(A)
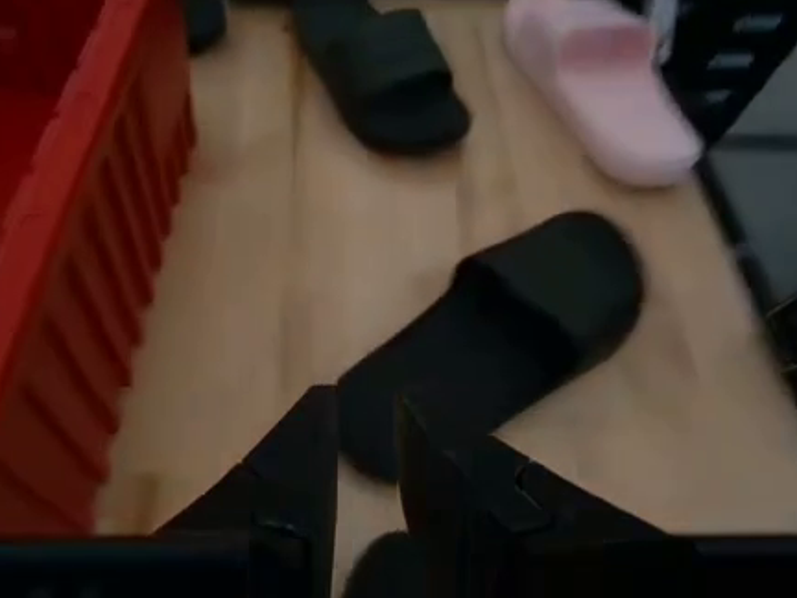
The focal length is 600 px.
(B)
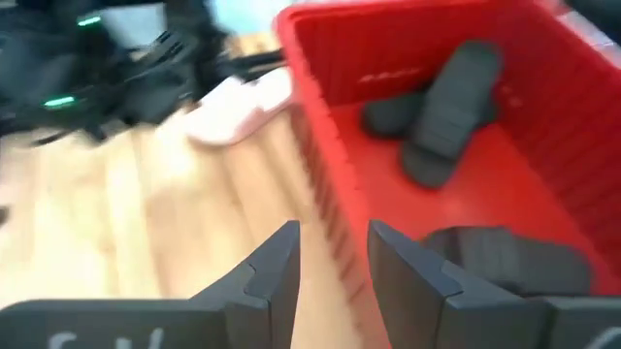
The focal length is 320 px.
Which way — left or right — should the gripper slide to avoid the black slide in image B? Left
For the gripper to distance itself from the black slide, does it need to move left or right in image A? Left
